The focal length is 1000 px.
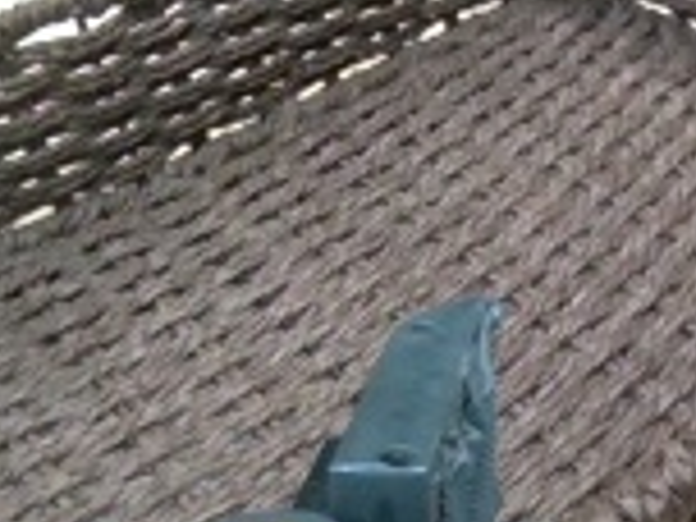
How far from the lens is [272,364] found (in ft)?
0.93

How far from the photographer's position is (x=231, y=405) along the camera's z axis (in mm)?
275

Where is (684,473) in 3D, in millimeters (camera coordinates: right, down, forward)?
(33, 21, 94)

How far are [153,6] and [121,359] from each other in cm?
11.6

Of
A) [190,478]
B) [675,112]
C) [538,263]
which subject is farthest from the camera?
[675,112]

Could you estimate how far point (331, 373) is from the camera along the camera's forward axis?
0.28 m

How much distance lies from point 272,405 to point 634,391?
95 mm

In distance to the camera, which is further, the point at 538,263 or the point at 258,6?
the point at 258,6

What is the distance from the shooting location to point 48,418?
0.926 ft

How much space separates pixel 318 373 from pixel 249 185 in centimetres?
8.8

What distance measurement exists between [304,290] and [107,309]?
0.06 metres

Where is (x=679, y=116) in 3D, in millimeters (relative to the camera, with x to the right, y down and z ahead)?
(112, -50, 326)

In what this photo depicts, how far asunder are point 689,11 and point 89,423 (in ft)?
0.81

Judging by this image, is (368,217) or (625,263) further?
(368,217)

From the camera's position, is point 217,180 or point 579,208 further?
point 217,180

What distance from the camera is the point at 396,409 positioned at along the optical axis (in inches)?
3.34

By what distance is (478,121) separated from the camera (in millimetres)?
344

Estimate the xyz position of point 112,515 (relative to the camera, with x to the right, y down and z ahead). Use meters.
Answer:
(-0.055, 0.062, 0.256)

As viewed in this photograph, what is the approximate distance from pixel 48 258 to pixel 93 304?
2.8 centimetres

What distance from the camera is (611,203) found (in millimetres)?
302

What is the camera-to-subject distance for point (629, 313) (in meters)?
0.27

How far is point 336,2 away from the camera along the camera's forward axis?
1.198ft

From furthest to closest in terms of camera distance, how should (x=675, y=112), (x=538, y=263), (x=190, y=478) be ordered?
1. (x=675, y=112)
2. (x=538, y=263)
3. (x=190, y=478)
